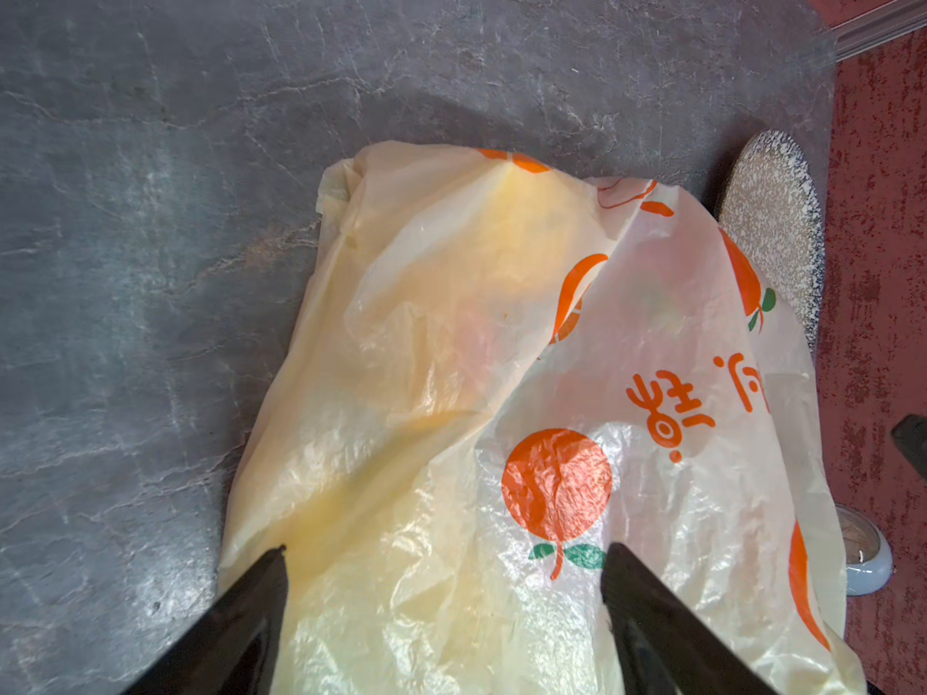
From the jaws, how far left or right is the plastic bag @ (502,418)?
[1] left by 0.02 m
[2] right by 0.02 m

2

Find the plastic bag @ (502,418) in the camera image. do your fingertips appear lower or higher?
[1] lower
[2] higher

1

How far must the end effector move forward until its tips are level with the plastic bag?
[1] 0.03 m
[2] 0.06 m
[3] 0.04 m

2

